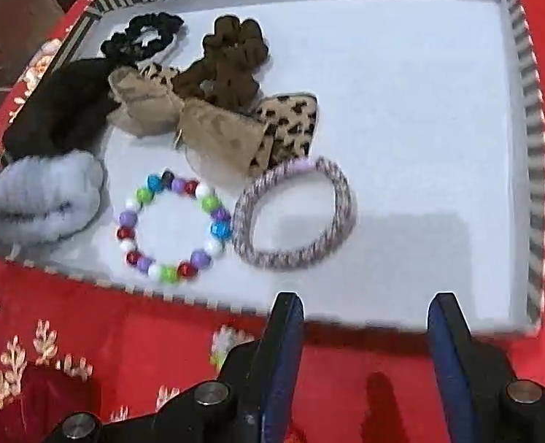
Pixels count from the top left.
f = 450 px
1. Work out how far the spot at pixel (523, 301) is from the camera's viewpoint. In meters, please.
0.159 m
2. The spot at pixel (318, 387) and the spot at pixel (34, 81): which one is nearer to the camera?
the spot at pixel (318, 387)
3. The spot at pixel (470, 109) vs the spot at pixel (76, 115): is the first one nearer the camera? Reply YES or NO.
YES
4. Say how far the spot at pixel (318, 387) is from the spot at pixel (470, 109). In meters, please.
0.162 m
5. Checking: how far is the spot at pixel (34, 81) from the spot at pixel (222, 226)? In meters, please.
0.262 m
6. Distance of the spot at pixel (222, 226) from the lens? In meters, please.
0.227 m
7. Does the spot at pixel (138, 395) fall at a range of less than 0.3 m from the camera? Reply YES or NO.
YES
